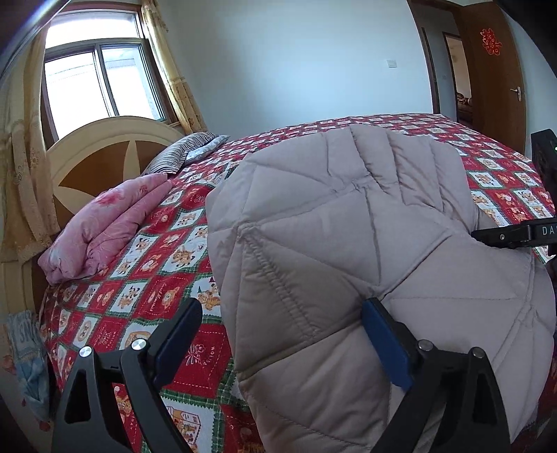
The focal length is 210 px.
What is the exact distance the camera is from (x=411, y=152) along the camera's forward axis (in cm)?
14.8

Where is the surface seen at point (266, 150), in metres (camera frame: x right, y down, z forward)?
(-0.013, -0.078, 0.177)

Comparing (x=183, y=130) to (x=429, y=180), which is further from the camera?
(x=183, y=130)

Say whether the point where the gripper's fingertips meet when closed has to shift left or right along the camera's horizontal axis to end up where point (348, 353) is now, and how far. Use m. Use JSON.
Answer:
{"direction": "right", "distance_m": 0.032}

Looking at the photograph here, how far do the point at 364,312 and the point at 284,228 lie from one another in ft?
0.212

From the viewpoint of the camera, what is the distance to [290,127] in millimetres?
1239

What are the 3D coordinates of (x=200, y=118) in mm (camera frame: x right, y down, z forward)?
(-705, -1054, 1561)

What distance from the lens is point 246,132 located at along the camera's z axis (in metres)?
2.100

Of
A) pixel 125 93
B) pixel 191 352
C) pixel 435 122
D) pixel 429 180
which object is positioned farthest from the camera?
pixel 125 93

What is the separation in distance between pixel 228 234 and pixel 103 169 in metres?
1.220

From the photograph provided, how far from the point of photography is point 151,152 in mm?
1173

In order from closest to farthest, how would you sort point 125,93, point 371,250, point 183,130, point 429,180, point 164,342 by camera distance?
1. point 164,342
2. point 371,250
3. point 429,180
4. point 125,93
5. point 183,130

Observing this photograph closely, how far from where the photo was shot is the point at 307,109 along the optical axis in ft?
6.144

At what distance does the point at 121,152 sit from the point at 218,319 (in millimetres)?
1280

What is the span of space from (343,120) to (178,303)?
1.279 m

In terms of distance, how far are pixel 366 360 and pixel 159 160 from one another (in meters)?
1.268

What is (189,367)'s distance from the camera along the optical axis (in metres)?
0.181

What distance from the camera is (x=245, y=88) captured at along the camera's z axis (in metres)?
1.784

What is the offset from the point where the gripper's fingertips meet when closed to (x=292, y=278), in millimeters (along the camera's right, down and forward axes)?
(6, -15, -20)

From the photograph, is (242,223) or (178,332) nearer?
(178,332)

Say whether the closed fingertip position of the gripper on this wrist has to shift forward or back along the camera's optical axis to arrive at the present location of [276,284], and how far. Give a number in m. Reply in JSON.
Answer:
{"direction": "back", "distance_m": 0.019}

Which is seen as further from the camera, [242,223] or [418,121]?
[418,121]

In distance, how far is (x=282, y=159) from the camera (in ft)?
0.540

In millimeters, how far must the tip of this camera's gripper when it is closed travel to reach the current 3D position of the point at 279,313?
25

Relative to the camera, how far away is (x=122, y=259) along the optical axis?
0.420 metres

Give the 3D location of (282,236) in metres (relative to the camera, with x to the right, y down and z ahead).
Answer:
(0.001, -0.002, 0.123)
